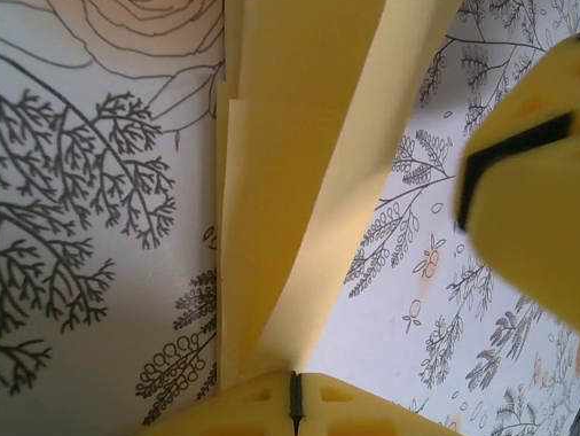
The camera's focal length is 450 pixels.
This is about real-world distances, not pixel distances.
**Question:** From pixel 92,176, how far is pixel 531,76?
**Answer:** roughly 2.9 inches

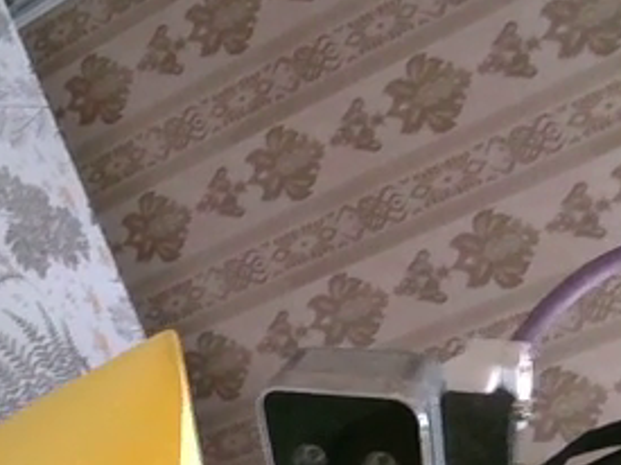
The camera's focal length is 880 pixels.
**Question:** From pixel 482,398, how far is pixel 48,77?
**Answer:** roughly 28.7 inches

